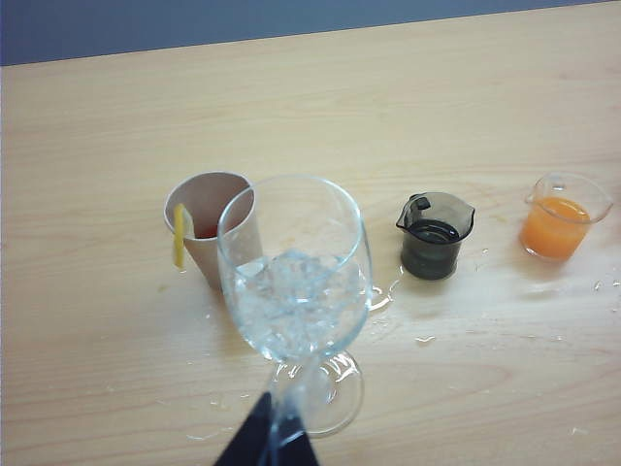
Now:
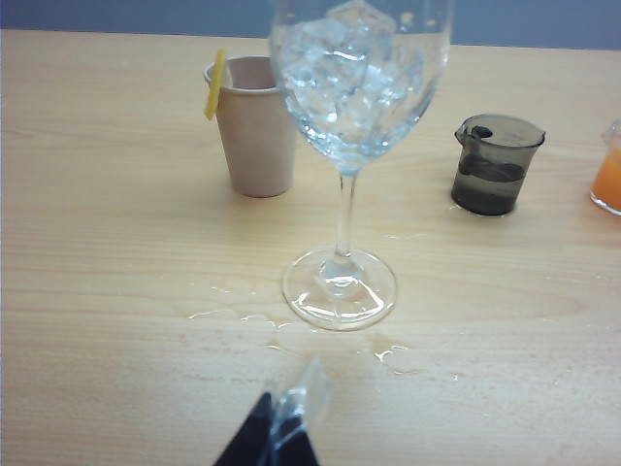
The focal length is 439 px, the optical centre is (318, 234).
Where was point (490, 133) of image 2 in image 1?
[428, 205]
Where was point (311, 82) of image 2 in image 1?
[268, 341]
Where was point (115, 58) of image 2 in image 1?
[56, 108]
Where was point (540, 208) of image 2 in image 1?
[477, 261]
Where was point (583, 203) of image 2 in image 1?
[515, 248]
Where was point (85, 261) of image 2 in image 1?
[101, 400]
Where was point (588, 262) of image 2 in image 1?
[515, 322]
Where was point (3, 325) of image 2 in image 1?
out of view
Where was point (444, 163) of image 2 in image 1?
[393, 215]
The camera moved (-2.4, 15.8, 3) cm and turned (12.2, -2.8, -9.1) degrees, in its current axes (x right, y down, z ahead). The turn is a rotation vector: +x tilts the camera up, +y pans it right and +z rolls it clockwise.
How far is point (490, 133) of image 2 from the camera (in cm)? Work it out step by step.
In image 1: (428, 205)
Lens distortion: small
Without the rotation = (428, 205) rotated by (-12.2, 2.8, 9.1) degrees = (448, 319)
Disparity in y = 319 - 133 = 186 px
Pixels from centre = 319 - 234 = 85 px
Depth = (focal length * move down - pixels from centre * move ahead) / disparity = (439 * 15.8 - 85 * 3) / 186 = (6936.2 - 255) / 186 = 6681.2 / 186 = 35.9 cm
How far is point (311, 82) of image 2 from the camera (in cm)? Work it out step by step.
In image 1: (268, 341)
Lens distortion: small
Without the rotation = (268, 341) rotated by (-12.2, 2.8, 9.1) degrees = (261, 437)
Disparity in y = 437 - 82 = 355 px
Pixels from centre = 437 - 234 = 203 px
Depth = (focal length * move down - pixels from centre * move ahead) / disparity = (439 * 15.8 - 203 * 3) / 355 = (6936.2 - 609) / 355 = 6327.2 / 355 = 17.8 cm
